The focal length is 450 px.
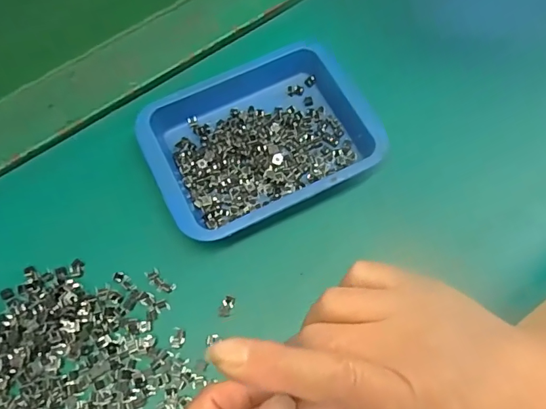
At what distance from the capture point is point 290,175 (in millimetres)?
329

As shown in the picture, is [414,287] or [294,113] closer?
[414,287]

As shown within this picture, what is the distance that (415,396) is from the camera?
0.156m

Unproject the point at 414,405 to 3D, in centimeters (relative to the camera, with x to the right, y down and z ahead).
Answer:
(5.1, 7.2, 15.5)

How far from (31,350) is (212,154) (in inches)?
6.90

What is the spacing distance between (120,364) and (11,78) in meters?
0.352

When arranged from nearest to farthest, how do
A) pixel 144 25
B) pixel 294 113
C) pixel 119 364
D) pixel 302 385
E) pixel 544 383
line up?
pixel 302 385 → pixel 544 383 → pixel 119 364 → pixel 294 113 → pixel 144 25

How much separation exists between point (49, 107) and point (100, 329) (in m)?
0.179

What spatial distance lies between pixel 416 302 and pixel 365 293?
0.022 metres

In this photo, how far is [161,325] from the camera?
29.2 centimetres

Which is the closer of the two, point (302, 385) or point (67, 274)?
point (302, 385)

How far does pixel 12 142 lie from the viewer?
0.347 m

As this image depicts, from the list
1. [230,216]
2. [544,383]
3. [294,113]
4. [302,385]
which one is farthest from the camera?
[294,113]

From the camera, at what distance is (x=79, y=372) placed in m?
0.280

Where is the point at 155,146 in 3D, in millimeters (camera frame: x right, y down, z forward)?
(-81, -40, 323)

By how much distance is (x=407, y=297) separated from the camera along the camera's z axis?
195mm

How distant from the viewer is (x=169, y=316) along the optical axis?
0.295 m

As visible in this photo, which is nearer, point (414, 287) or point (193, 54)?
point (414, 287)

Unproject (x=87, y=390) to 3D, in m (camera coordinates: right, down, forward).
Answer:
(-0.114, 0.115, 0.276)

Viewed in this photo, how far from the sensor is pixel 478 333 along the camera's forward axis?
0.604 ft

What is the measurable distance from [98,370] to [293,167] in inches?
7.37

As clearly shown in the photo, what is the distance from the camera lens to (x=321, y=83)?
366mm
